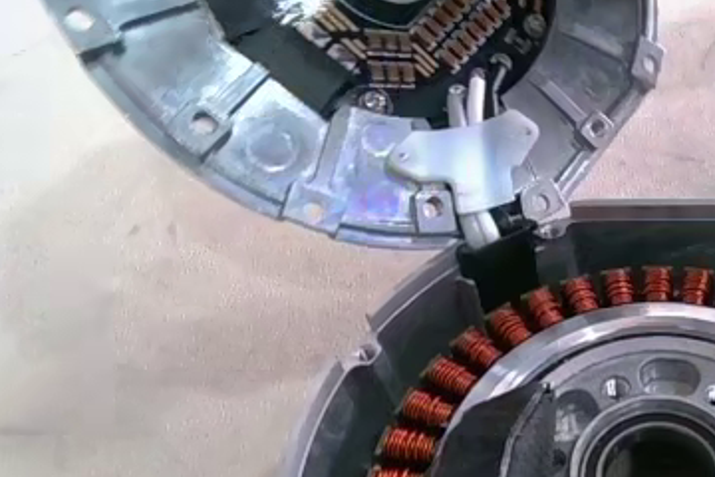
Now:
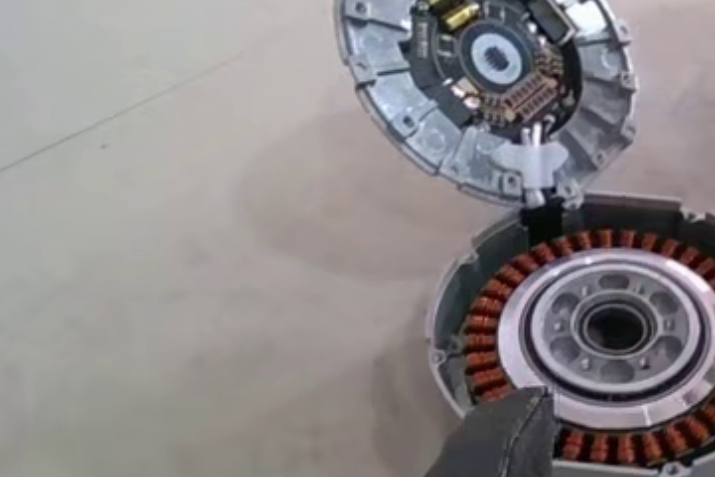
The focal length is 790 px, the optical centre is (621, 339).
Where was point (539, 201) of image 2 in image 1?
[489, 234]
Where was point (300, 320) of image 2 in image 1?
[100, 475]
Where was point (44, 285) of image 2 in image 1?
out of view
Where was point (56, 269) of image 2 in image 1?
out of view
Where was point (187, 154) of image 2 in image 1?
out of view
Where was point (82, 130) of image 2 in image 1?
out of view
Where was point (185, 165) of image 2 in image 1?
out of view
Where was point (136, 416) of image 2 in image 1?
out of view
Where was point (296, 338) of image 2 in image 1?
out of view
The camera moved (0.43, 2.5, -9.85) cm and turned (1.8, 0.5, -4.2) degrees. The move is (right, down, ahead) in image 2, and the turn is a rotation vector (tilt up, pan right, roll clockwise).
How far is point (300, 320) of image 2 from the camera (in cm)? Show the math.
Same point in image 1: (100, 475)
Lens distortion: too large to triangulate
Depth: about 22.3 cm
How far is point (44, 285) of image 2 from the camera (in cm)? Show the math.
Same point in image 1: out of view, so can't triangulate
Depth: about 22.7 cm
